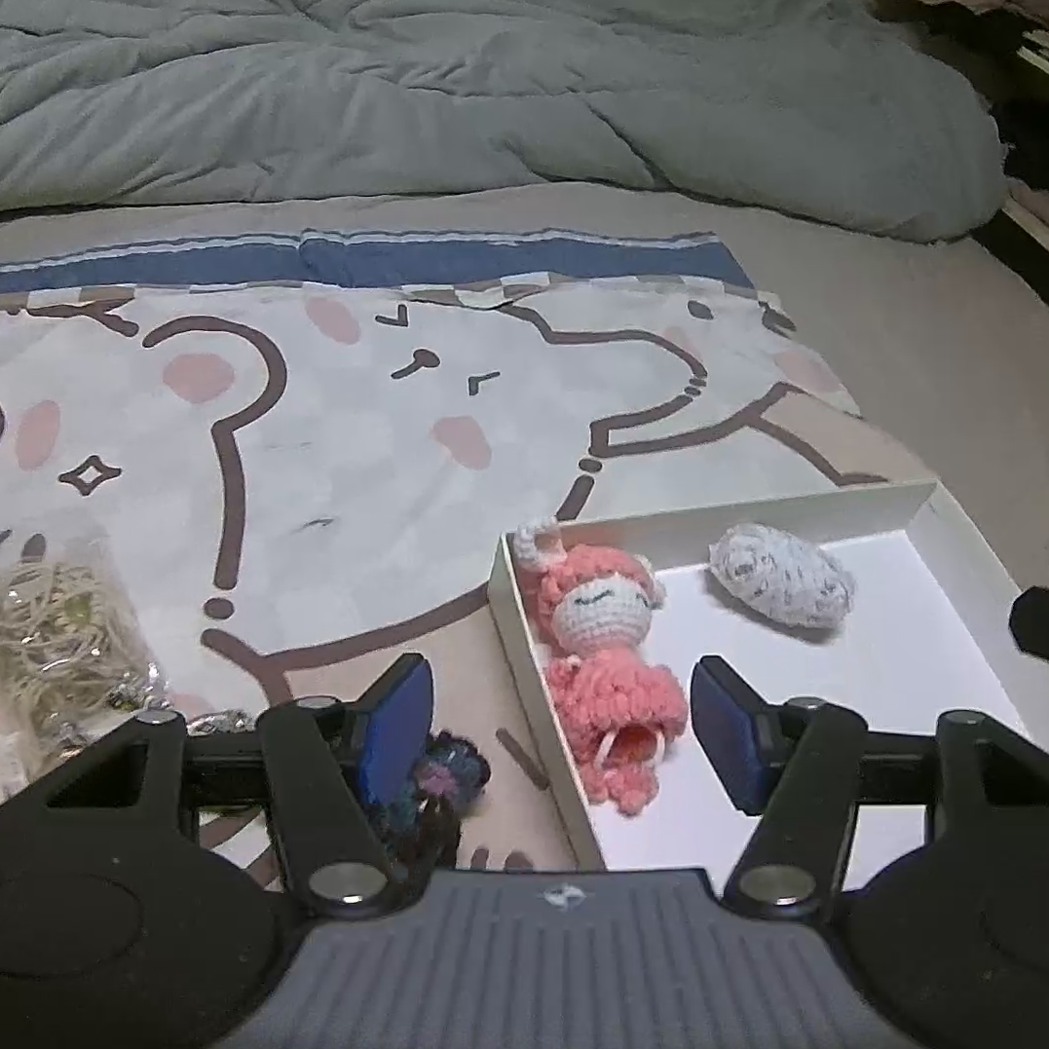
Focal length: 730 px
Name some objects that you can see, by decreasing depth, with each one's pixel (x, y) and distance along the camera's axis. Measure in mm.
white crochet object: [789, 580]; 374 mm
pink crochet doll: [618, 714]; 289 mm

